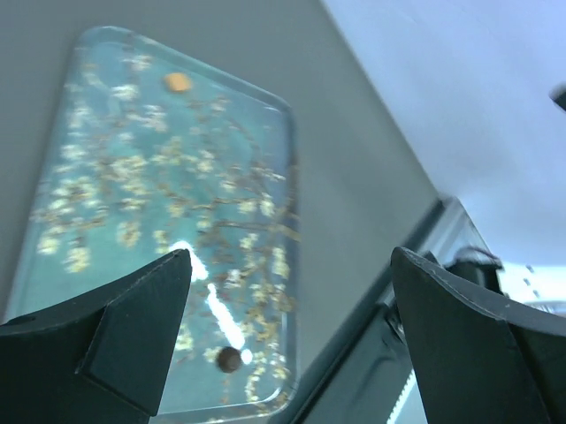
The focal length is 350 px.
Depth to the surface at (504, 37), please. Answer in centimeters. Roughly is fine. about 62 cm
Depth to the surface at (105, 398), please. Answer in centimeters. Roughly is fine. about 8 cm
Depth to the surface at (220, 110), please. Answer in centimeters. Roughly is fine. about 49 cm
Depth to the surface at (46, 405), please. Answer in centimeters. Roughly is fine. about 7 cm
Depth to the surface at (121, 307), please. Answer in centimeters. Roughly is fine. about 9 cm
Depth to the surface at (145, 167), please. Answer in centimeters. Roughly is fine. about 41 cm
